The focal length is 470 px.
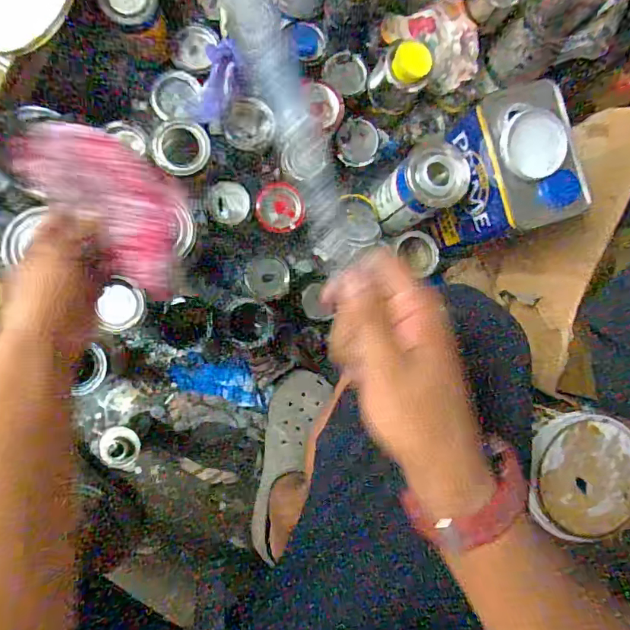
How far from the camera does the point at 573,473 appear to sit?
0.58 metres

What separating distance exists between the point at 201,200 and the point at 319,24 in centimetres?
30.4

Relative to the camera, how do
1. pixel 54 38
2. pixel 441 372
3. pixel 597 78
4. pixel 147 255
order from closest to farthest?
pixel 441 372, pixel 147 255, pixel 54 38, pixel 597 78

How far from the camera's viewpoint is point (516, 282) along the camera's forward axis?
2.342 ft

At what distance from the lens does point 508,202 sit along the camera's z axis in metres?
0.55

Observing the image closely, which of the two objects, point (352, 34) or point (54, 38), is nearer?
point (54, 38)

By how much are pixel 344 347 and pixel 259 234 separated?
44.6 cm

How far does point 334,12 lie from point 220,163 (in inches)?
10.42

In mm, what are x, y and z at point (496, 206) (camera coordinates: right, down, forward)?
(221, -132, 570)

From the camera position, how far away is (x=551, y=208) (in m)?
0.56

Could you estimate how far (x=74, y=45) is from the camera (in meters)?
0.59

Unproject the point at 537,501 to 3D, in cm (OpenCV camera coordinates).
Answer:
(27.8, 23.2, 58.2)

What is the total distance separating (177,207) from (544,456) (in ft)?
1.86

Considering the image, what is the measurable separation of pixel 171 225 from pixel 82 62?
0.23m

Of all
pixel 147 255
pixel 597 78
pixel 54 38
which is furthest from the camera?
pixel 597 78

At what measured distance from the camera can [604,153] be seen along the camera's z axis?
66.6 centimetres

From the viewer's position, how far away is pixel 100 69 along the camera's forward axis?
0.61m

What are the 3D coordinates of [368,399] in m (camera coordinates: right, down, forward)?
(0.030, 0.048, 0.263)

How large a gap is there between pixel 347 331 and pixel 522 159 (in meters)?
0.38

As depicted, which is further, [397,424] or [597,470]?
[597,470]

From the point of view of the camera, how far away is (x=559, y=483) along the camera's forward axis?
1.903 ft

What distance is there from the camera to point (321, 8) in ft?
2.15
